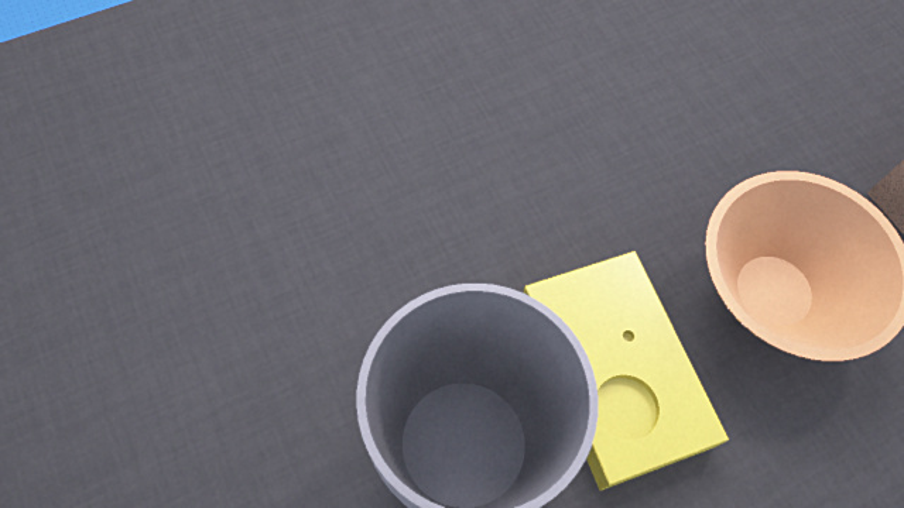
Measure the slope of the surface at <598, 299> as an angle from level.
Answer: approx. 0°
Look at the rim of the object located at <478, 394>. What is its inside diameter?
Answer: approx. 8 cm
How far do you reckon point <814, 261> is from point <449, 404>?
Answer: approx. 20 cm
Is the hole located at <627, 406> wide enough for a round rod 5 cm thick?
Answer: nope
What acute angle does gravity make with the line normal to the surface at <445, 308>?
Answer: approx. 89°
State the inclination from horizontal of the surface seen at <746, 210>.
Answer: approx. 58°
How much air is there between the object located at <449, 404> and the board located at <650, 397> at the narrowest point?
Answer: approx. 2 cm
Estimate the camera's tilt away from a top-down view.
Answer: approx. 25°
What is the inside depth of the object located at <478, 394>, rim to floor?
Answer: approx. 9 cm
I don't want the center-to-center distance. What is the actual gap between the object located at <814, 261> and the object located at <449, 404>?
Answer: approx. 9 cm
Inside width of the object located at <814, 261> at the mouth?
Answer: approx. 9 cm
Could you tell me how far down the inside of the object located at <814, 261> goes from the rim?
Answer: approx. 4 cm
